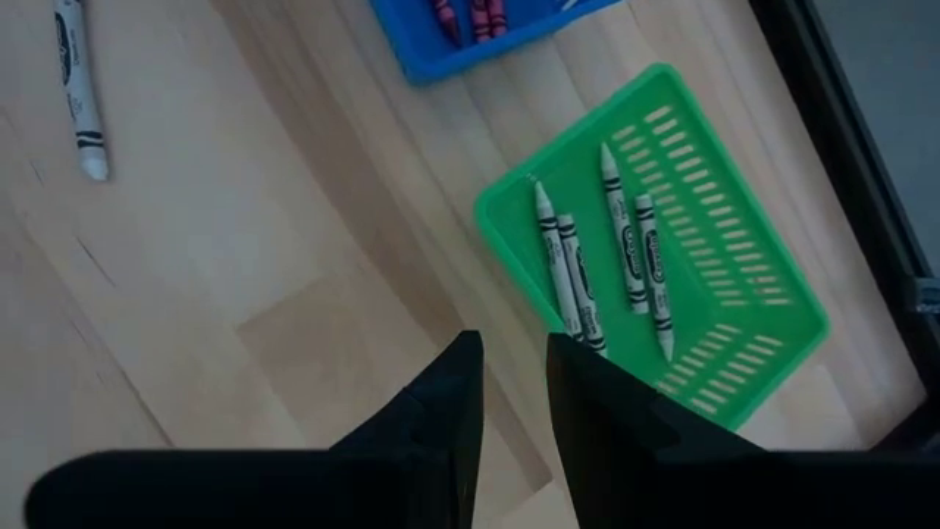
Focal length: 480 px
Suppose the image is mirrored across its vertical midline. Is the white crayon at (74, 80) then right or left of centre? right
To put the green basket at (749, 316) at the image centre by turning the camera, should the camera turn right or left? right
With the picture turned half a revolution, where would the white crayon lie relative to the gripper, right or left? right
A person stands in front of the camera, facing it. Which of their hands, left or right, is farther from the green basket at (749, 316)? right
